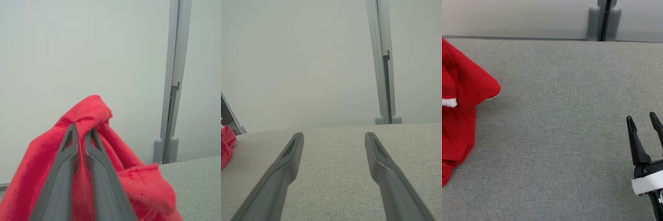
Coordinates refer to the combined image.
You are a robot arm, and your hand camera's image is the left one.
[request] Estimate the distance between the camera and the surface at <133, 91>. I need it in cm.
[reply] 61.9 cm
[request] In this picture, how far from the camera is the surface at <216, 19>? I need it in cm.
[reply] 56.2 cm
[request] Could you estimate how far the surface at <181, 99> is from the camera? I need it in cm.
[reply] 66.8 cm
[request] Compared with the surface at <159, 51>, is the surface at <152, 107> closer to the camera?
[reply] no
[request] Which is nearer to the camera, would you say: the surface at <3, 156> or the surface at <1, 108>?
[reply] the surface at <1, 108>
